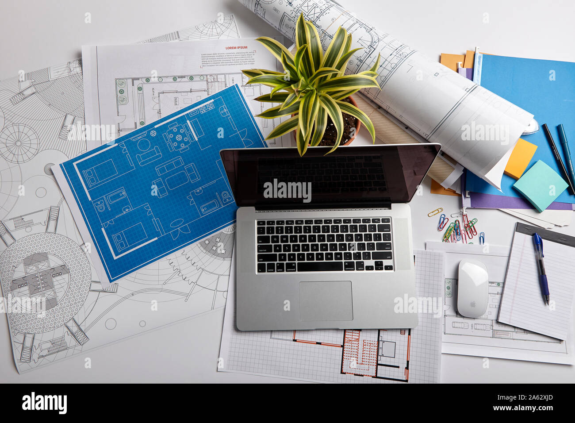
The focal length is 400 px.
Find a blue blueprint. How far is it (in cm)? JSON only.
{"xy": [161, 183], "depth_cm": 81.8}
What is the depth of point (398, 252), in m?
0.77
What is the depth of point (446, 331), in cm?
77.7
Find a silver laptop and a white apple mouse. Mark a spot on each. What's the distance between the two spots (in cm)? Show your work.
Silver laptop: at (325, 235), depth ≈ 78.0 cm
White apple mouse: at (472, 288), depth ≈ 76.8 cm
Gap across the image ≈ 29.8 cm
Depth gap = 78.0 − 76.8 = 1.2 cm
Total distance = √(gap across the image² + depth gap²) = √(29.8² + 1.2²) = 29.8 cm
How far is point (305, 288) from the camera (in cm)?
77.0
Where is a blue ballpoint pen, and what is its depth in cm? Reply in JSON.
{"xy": [541, 266], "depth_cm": 78.1}
